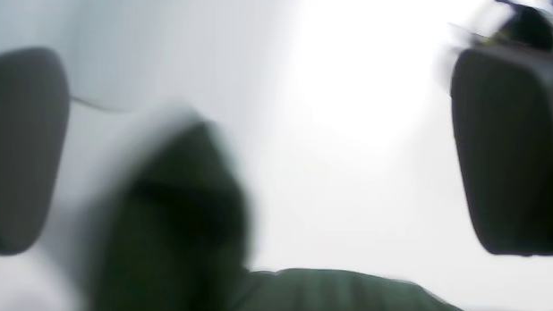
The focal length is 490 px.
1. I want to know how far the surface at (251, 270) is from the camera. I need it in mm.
365 mm
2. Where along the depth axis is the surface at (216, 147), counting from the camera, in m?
0.400 m
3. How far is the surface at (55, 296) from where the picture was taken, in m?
0.324 m
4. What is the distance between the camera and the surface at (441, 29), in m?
0.544 m
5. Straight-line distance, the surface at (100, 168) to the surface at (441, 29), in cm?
39.7 cm
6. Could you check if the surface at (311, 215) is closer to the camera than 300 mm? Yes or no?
no
